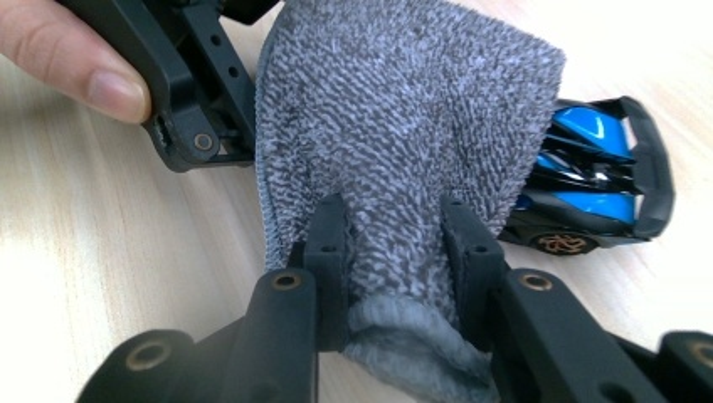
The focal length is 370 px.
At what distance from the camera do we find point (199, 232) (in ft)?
0.490

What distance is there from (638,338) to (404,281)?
0.129 meters

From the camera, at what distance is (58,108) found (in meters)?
0.170

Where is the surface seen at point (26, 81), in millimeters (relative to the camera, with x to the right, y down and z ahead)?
(-159, -58, 176)

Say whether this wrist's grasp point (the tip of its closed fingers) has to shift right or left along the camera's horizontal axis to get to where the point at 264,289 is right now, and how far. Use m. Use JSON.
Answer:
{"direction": "left", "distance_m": 0.025}

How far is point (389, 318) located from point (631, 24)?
0.273 metres

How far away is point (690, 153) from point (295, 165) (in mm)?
214

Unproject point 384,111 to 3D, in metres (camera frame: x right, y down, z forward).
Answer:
(0.007, -0.023, 0.096)

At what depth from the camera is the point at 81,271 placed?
0.139m

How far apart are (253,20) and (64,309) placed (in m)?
0.142

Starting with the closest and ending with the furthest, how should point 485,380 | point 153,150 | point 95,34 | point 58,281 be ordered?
point 485,380 < point 95,34 < point 58,281 < point 153,150

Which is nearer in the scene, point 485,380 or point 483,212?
point 485,380

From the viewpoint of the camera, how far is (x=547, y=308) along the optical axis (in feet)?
0.203

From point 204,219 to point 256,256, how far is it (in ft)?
0.092

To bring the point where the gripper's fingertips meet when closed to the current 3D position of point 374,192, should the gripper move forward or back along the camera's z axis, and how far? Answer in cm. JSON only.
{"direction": "back", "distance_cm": 2.5}

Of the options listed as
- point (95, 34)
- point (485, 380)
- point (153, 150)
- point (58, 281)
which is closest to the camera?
point (485, 380)

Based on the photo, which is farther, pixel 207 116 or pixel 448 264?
pixel 207 116

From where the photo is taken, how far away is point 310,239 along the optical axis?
0.076m

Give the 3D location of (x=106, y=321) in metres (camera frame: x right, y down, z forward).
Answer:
(-0.090, 0.044, 0.132)

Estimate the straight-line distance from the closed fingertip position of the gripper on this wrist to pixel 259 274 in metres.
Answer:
0.061

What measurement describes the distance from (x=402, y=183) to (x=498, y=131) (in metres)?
0.036

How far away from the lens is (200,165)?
0.110 meters

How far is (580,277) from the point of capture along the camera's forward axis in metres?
0.155

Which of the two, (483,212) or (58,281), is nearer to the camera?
(483,212)

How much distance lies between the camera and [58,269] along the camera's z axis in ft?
0.454

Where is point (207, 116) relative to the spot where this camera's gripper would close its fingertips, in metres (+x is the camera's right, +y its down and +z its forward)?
(-0.055, -0.033, 0.002)

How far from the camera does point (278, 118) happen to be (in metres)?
0.098
